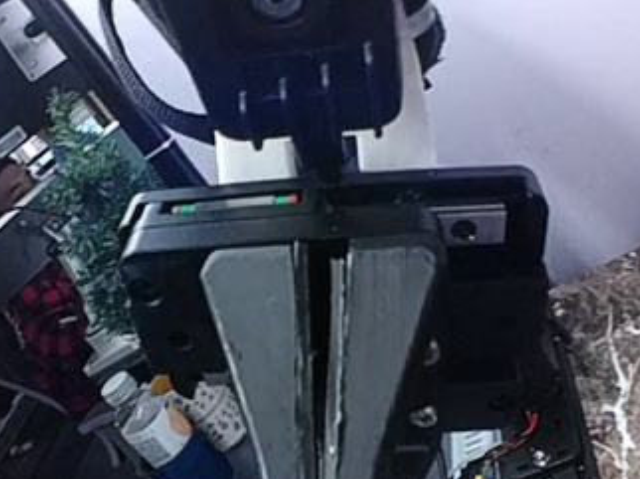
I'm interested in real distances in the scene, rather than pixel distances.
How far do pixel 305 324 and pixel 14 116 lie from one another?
2.587ft

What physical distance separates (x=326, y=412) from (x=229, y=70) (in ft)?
0.20

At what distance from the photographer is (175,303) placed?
0.15 m

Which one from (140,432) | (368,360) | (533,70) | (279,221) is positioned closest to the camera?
(368,360)

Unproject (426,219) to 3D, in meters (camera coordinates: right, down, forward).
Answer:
(0.023, -0.004, 0.145)

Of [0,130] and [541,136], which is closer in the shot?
[541,136]

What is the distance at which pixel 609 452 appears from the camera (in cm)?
51.0

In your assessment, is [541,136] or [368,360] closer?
[368,360]

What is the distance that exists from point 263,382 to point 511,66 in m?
0.63

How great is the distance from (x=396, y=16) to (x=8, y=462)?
3578 mm

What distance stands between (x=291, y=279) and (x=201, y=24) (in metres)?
0.06

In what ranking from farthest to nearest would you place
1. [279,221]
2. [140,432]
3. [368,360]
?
[140,432] → [279,221] → [368,360]

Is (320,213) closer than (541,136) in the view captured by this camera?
Yes

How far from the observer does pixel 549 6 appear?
64.7 centimetres

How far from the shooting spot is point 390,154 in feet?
0.53

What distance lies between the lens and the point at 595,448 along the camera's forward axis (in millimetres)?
522

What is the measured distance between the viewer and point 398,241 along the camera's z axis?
13.7 cm

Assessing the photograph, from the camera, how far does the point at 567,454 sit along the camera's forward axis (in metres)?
0.53

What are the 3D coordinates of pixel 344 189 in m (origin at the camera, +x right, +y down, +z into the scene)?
(0.006, -0.011, 0.155)

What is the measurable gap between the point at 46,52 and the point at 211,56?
0.80 m

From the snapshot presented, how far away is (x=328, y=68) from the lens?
0.346 feet

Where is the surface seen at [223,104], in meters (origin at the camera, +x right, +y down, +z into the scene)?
(-0.016, -0.023, 0.112)

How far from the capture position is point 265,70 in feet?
0.35
